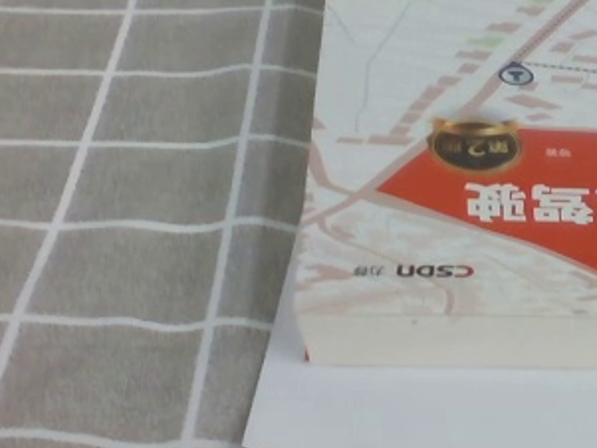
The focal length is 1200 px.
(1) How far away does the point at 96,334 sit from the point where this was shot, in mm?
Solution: Estimated at 317 millimeters.
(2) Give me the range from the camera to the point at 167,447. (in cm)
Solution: Roughly 28.5 centimeters from the viewpoint.
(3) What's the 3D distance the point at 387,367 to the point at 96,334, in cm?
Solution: I'd say 7.8 centimeters.
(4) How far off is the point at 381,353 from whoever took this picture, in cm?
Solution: The camera is 29.0 centimeters from the point at 381,353.
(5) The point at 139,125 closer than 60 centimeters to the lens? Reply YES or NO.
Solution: YES.
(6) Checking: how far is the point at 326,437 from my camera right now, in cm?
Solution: The depth is 28.0 centimeters.
